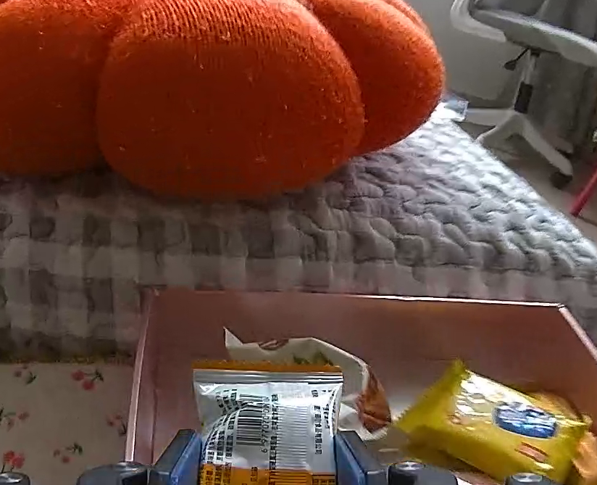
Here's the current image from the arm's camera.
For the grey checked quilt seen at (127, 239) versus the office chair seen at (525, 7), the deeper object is the office chair.
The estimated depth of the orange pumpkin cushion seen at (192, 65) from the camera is 0.25 meters.
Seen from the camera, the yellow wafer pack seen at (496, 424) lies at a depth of 0.24 meters.
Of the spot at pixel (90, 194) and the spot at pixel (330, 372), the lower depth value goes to the spot at pixel (330, 372).
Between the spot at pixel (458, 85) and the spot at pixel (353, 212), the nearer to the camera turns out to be the spot at pixel (353, 212).
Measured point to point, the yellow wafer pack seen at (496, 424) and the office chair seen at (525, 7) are 1.96 meters apart.
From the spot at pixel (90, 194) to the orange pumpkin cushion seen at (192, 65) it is 0.10 meters.
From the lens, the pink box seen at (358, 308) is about 0.30 meters away.
